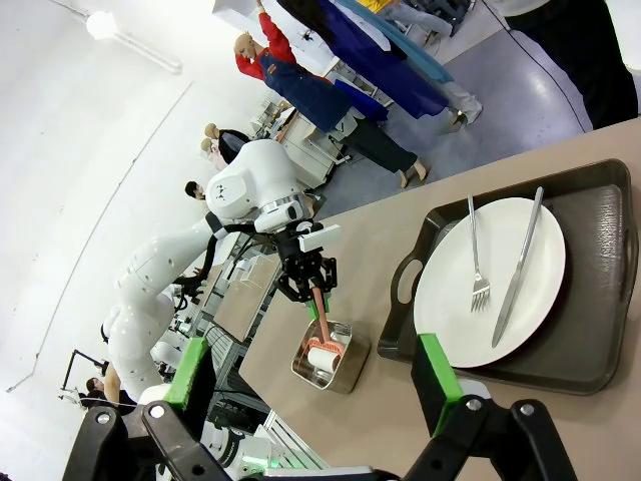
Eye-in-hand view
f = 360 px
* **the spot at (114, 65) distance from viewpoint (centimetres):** 425
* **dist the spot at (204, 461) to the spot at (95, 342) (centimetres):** 495
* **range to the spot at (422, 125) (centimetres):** 299
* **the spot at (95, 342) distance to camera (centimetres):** 394
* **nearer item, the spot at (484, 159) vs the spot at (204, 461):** spot at (204, 461)
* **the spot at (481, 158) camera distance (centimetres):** 206
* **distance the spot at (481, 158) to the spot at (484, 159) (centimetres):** 3
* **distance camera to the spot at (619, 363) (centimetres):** 26
